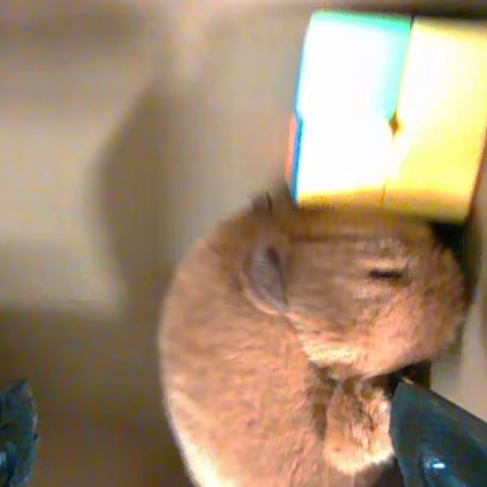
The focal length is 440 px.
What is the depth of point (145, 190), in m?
0.186
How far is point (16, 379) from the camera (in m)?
0.219
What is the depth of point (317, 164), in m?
0.124
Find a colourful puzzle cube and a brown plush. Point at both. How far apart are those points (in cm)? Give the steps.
Colourful puzzle cube: pixel (399, 76), depth ≈ 11.6 cm
Brown plush: pixel (314, 299), depth ≈ 11.4 cm
Offset across the image ≈ 6.3 cm
Depth offset = 11.6 - 11.4 = 0.2 cm
Distance = √(offset across the image² + depth offset²) = √(6.3² + 0.2²) = 6.3 cm
